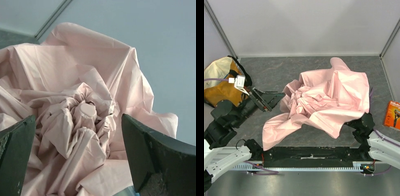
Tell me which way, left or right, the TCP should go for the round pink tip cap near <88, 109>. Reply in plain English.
Horizontally, the round pink tip cap near <88, 109> is offset from the gripper to the right.

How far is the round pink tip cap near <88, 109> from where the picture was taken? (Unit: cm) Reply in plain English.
Along the camera's viewing axis, the round pink tip cap near <88, 109> is 22.9 centimetres out.

